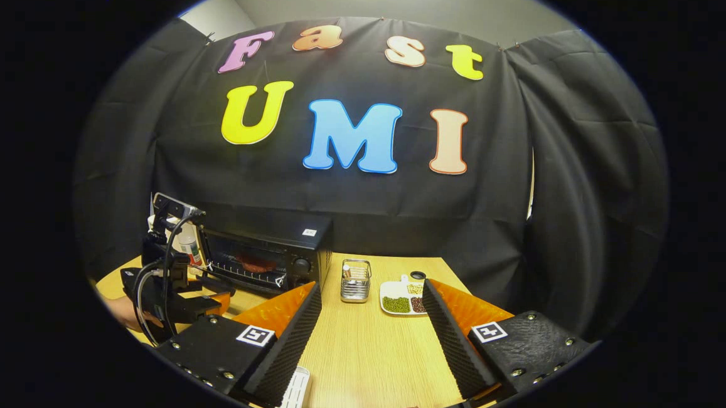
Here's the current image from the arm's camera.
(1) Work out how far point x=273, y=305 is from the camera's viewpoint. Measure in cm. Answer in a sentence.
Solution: The depth of point x=273, y=305 is 10.2 centimeters.
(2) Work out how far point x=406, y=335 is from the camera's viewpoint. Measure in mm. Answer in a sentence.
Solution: From the lens, point x=406, y=335 is about 322 millimeters away.
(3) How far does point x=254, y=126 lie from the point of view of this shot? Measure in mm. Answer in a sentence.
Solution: From the viewpoint of this photo, point x=254, y=126 is 653 millimeters away.
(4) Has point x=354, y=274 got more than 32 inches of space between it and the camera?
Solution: no
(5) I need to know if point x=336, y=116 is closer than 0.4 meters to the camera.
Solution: no
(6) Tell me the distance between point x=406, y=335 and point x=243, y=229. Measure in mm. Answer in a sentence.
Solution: The distance of point x=406, y=335 from point x=243, y=229 is about 445 millimeters.
